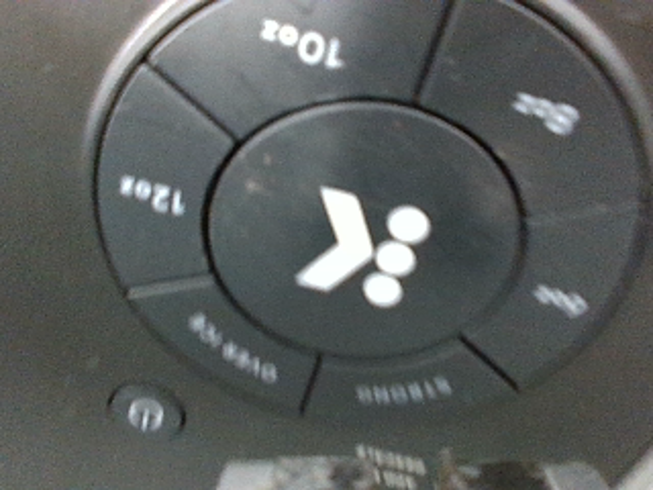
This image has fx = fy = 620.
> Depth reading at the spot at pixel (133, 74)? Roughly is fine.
7cm
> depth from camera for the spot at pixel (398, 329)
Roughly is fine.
8cm
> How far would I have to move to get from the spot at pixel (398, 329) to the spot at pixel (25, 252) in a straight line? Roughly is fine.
5cm
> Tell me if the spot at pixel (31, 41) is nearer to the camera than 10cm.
yes
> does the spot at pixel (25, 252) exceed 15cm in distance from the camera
no
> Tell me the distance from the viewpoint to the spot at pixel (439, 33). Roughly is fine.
6cm
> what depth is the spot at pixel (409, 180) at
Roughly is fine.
7cm
